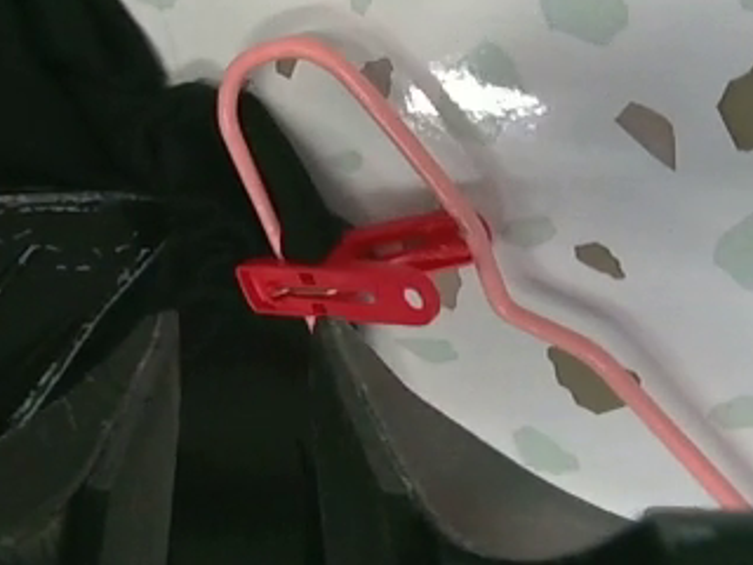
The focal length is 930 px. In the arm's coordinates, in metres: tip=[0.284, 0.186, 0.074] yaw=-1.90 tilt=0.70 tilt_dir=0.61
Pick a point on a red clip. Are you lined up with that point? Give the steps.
Red clip: at (370, 281)
Spot straight below the gripper: (419, 192)
Gap right in the picture ~ 0.000 m
Gap up in the picture ~ -0.013 m
Picture right, in the arm's axes = (cos(yaw), sin(yaw)) = (cos(-1.90), sin(-1.90)) = (-0.323, -0.946)
Picture up, in the arm's axes = (-sin(yaw), cos(yaw)) = (0.946, -0.323)
Move = gap right * picture right + gap up * picture up = 0.000 * (-0.323, -0.946) + (-0.013) * (0.946, -0.323) = (-0.012, 0.004) m
New position = tip + move = (0.284, 0.186) + (-0.012, 0.004) = (0.272, 0.190) m
Length of the move = sqrt((-0.012)**2 + 0.004**2) = 0.013 m
Lined up (within 0.02 m)? 0.013 < 0.02, so yes
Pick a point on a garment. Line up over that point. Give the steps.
Garment: at (1, 71)
Spot straight below the gripper: (419, 192)
Gap right in the picture ~ -0.100 m
Gap up in the picture ~ 0.014 m
Picture right, in the arm's axes = (cos(yaw), sin(yaw)) = (cos(-1.90), sin(-1.90)) = (-0.323, -0.946)
Picture up, in the arm's axes = (-sin(yaw), cos(yaw)) = (0.946, -0.323)
Move = gap right * picture right + gap up * picture up = -0.100 * (-0.323, -0.946) + 0.014 * (0.946, -0.323) = (0.046, 0.090) m
New position = tip + move = (0.284, 0.186) + (0.046, 0.090) = (0.330, 0.276) m
Length of the move = sqrt(0.046**2 + 0.090**2) = 0.101 m
Lined up before moving (within 0.02 m)? 0.101 >= 0.02, so no
